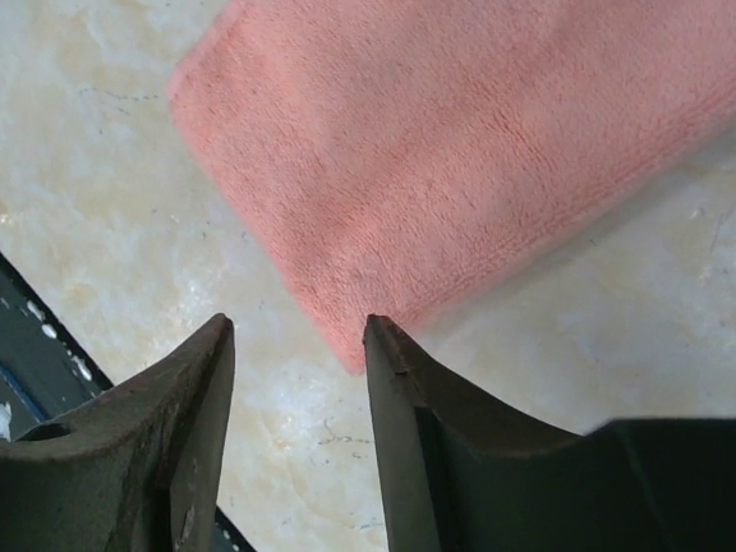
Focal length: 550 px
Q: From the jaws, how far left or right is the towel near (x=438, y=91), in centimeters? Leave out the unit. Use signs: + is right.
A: 4.1
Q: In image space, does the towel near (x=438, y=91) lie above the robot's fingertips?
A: yes
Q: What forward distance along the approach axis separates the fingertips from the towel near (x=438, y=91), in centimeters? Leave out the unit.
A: 6.2
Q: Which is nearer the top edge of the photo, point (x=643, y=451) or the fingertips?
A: the fingertips
